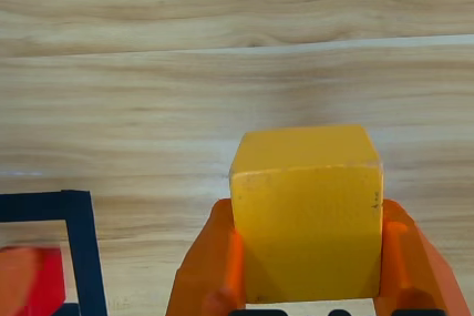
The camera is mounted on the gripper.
In reality, the plain yellow cube seen at (306, 184) is 0.040 metres wide.
In this image, the depth of the plain yellow cube seen at (306, 184) is roughly 0.115 metres.
